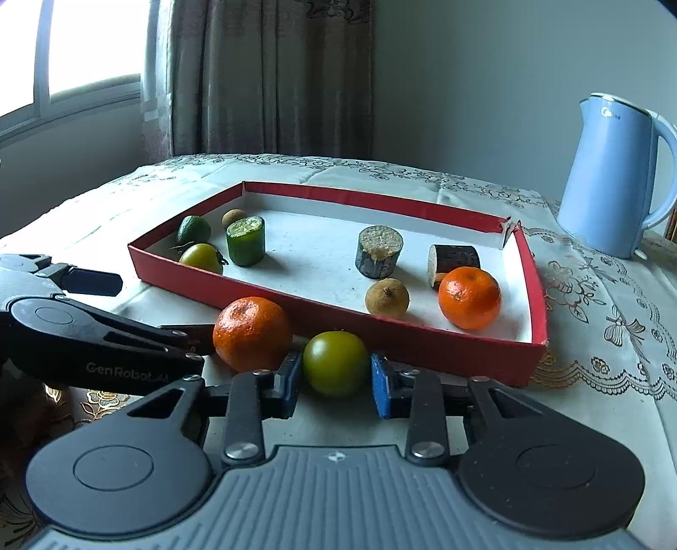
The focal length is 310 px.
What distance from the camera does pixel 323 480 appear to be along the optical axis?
0.049 metres

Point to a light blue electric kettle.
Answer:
(614, 177)

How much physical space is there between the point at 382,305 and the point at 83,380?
0.165 m

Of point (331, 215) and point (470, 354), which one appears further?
point (331, 215)

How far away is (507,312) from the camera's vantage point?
0.217 metres

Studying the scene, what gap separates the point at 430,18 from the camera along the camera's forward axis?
34.15 inches

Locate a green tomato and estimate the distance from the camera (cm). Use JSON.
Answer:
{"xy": [335, 363], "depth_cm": 12.7}

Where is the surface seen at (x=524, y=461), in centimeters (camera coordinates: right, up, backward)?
(3.7, -3.5, -4.7)

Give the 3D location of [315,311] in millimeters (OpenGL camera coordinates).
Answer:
(-11, -16, -172)

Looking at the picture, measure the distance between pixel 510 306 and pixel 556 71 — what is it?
1.039m

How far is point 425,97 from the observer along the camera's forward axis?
3.445 ft

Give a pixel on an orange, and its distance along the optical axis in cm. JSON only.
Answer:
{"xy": [470, 297], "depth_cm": 18.7}

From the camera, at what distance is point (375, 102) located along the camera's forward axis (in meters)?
1.203

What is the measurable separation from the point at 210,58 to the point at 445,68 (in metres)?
0.829

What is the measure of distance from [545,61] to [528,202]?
0.734 metres

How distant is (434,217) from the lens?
1.027ft

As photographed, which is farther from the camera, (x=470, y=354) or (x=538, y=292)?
(x=538, y=292)

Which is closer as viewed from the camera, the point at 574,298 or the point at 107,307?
the point at 107,307

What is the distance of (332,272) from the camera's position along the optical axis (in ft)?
0.853

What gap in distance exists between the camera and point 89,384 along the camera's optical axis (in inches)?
3.26

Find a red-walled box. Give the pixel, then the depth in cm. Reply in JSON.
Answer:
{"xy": [427, 342], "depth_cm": 15.8}
